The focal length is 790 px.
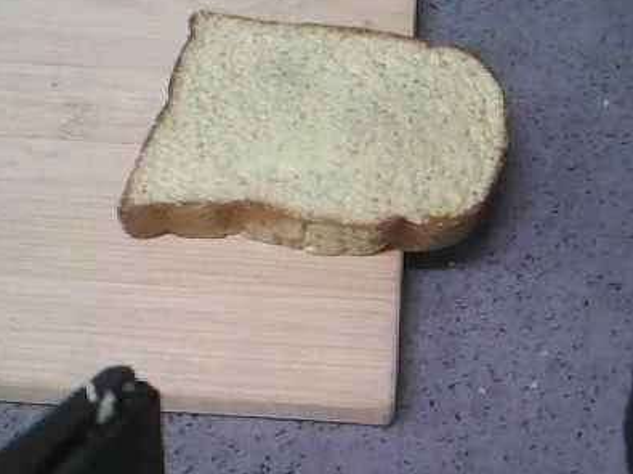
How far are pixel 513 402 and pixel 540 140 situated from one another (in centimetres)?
13.1

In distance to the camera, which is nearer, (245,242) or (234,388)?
(234,388)

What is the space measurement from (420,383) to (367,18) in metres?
0.187

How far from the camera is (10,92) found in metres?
0.360

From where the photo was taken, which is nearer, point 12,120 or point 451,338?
point 451,338

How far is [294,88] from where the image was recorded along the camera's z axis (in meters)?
0.329

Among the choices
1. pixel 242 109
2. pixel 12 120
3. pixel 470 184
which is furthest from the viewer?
pixel 12 120

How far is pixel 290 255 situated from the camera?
303mm

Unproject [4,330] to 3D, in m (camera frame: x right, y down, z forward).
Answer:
(-0.109, 0.033, 0.289)

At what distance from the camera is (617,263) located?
31.1cm

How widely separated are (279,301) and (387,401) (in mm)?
54

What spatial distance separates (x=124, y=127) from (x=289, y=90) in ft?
0.244

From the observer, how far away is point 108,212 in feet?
1.045

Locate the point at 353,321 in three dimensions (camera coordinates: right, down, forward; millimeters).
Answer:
(13, 30, 284)

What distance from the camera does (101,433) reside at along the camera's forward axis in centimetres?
9.8

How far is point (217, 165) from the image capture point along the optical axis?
0.307m

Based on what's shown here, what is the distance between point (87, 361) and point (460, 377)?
5.15 inches

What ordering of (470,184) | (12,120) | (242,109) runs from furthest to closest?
1. (12,120)
2. (242,109)
3. (470,184)

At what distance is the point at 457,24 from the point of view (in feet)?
1.319

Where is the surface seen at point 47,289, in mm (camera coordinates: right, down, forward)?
(-98, 19, 299)

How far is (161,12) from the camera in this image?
0.389m

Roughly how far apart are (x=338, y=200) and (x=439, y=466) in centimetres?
10.0
